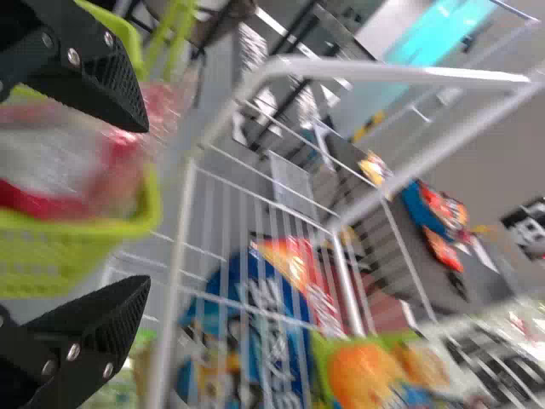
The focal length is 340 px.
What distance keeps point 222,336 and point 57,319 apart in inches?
12.73

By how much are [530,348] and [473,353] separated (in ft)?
0.13

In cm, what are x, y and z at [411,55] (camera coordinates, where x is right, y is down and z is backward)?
(83.1, -90.3, -204.5)

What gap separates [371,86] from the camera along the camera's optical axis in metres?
2.36

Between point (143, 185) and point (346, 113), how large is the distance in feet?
8.02

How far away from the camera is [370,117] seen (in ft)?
7.53

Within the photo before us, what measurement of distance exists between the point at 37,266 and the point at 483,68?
1.90 metres

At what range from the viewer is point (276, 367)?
36.7 cm

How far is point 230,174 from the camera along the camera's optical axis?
6.974ft

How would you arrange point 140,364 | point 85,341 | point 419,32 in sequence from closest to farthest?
point 85,341 → point 140,364 → point 419,32

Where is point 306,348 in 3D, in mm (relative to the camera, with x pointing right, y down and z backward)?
(34, 164, -375)

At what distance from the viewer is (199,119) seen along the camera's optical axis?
7.405 ft

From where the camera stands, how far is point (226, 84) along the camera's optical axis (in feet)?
9.00

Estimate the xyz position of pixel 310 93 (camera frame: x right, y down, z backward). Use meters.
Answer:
(0.404, -1.295, -3.968)

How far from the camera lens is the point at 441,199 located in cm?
138.0

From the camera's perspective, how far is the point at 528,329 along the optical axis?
0.28 meters

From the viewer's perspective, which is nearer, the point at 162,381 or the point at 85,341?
the point at 85,341

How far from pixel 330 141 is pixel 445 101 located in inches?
31.96

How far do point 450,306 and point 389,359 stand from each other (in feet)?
3.19

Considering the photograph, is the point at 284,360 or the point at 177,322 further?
the point at 177,322

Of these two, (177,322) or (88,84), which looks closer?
(88,84)

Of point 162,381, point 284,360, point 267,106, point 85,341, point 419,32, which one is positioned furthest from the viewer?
point 267,106

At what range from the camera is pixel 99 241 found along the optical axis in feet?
0.86
